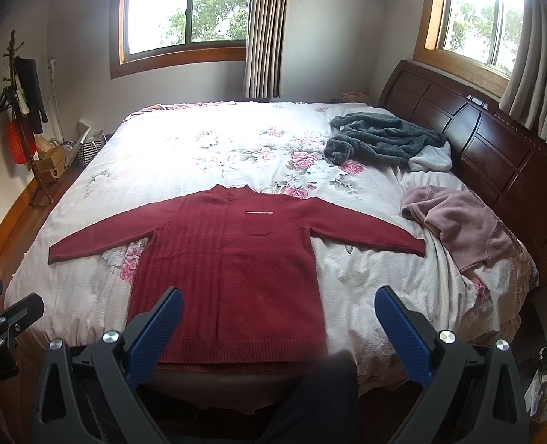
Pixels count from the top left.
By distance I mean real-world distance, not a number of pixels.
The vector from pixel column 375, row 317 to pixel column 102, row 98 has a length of 113.5 inches.
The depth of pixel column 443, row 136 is 38.7 inches.
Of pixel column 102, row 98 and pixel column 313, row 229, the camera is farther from pixel column 102, row 98.
